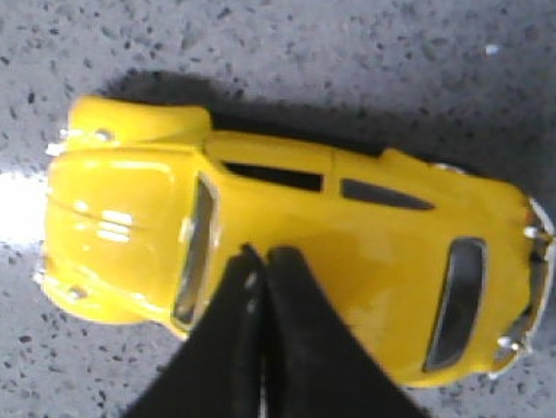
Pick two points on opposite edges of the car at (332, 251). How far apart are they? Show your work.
Actual size ≈ 10.2 cm
Edge pixels: (48, 194), (547, 295)
Size in the image = √((547 - 48)² + (295 - 194)²) = 509 px
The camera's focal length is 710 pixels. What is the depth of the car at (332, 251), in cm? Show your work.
Depth = focal length · actual size / size in the image = 710 · 10.2 / 509 = 14.2 cm
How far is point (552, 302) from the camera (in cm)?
16.8
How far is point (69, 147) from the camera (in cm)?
14.6
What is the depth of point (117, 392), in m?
0.174
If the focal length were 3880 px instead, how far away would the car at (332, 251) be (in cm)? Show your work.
Depth = focal length · actual size / size in the image = 3880 · 10.2 / 509 = 77.8 cm
